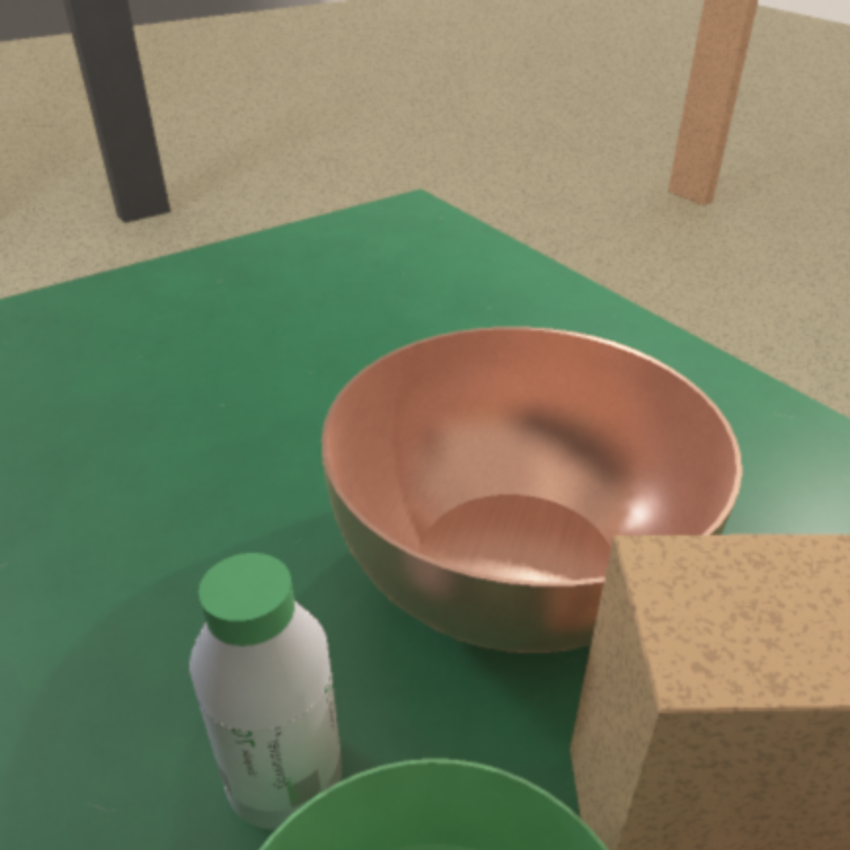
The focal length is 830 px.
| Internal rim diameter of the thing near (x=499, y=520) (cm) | 18.9 centimeters |
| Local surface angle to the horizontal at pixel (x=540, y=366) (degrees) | 83 degrees |
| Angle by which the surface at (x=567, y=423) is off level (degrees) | 60 degrees |
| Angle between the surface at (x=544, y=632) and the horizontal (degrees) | 77 degrees |
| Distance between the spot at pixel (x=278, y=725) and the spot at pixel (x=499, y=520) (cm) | 20.7 centimeters |
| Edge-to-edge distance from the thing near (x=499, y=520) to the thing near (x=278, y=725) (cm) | 4.1 centimeters |
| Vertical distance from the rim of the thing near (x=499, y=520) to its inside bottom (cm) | 8.6 centimeters |
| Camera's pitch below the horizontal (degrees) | 37 degrees |
